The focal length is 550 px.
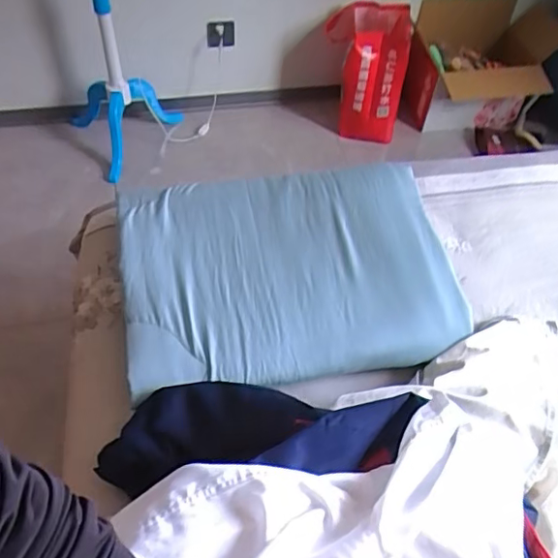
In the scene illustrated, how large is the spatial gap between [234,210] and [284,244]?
107 mm

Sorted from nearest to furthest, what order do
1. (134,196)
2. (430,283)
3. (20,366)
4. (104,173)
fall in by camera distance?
(430,283) → (134,196) → (20,366) → (104,173)

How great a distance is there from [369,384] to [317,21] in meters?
1.466

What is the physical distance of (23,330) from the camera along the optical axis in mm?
1398

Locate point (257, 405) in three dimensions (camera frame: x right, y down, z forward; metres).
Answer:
(-0.027, 0.159, 0.695)

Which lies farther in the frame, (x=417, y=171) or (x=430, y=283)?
(x=417, y=171)

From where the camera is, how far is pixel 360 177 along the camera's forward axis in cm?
100.3

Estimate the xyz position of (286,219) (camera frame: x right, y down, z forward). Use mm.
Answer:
(13, -104, 962)

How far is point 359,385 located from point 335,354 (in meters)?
0.084

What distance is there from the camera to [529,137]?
6.958 feet

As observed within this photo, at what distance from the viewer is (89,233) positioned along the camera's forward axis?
3.484ft

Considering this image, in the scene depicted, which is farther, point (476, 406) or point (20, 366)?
point (20, 366)

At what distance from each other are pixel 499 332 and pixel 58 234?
128.8 cm

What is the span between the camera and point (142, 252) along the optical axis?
88.2 cm

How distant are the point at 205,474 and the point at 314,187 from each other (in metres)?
0.592

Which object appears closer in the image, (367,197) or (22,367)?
(367,197)

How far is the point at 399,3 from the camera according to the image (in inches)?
74.06

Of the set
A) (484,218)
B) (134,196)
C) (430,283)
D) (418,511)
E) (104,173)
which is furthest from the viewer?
(104,173)

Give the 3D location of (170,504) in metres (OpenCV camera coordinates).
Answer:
(-0.097, 0.202, 0.495)

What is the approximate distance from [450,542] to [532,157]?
3.132 ft

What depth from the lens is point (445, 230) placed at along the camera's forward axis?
1.093 metres

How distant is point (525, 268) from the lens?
104.3 centimetres

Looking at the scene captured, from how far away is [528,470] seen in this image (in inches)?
29.27
